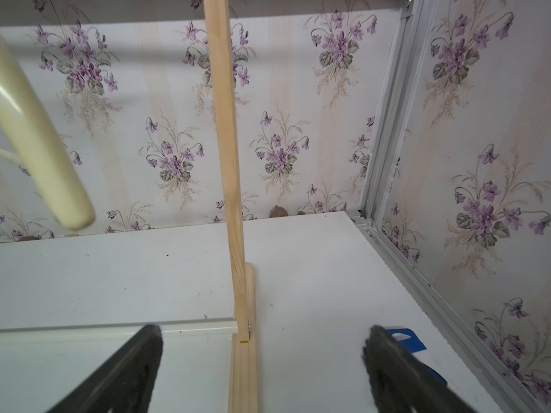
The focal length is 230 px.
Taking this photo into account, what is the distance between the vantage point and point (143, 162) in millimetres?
446

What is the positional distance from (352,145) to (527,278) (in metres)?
0.32

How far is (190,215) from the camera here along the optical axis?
511mm

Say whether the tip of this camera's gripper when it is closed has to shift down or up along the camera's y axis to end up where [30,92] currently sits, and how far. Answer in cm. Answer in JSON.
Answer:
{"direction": "up", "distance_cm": 7.8}

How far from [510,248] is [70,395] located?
1.435ft

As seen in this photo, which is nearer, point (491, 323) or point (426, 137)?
point (491, 323)

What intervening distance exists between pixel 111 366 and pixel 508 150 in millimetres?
435

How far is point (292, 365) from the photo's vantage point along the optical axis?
265mm

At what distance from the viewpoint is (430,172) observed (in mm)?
427

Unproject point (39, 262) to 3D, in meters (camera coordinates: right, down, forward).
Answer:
(-0.424, 0.093, 0.382)

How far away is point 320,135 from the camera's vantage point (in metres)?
0.49

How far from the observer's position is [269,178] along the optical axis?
0.51 m

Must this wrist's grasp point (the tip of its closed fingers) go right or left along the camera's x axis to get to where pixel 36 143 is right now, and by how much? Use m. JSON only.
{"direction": "left", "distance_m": 0.054}

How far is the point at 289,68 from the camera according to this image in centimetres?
42.5

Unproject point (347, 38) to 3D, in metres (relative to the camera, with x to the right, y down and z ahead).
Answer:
(0.125, -0.277, 0.419)

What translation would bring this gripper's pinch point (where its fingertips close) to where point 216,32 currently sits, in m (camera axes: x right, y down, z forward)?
(-0.027, -0.143, 0.034)

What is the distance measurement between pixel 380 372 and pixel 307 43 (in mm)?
459

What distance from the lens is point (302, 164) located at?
0.51 metres

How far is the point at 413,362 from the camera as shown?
0.07m

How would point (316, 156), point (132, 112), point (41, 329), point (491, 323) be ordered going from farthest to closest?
point (316, 156) > point (132, 112) > point (491, 323) > point (41, 329)

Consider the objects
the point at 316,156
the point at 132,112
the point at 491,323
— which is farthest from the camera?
the point at 316,156

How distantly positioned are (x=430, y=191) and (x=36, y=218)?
771 millimetres

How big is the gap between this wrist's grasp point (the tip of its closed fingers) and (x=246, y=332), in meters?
0.20

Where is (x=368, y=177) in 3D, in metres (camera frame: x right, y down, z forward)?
(0.209, -0.061, 0.545)

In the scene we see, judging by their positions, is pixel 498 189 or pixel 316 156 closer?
pixel 498 189

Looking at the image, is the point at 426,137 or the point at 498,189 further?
the point at 426,137

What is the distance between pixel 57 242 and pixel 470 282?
2.374 feet
